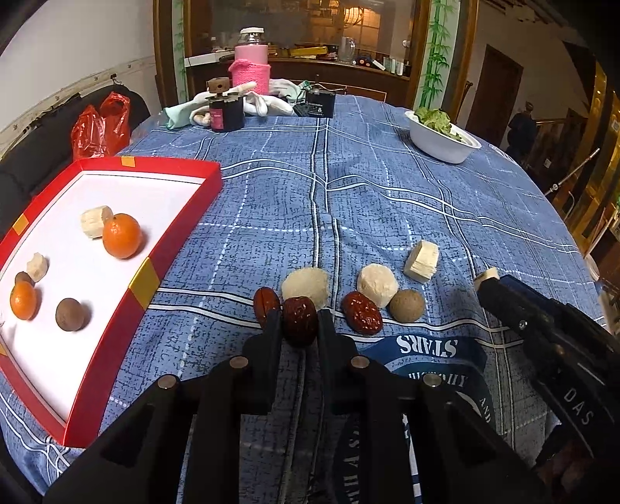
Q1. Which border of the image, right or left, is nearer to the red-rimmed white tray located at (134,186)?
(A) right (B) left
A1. B

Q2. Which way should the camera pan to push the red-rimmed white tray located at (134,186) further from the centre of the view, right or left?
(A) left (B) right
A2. B

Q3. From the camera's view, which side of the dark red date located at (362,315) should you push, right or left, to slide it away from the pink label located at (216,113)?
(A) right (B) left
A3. B

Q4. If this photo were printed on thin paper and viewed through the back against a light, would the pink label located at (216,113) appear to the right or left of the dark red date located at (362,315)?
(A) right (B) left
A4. A

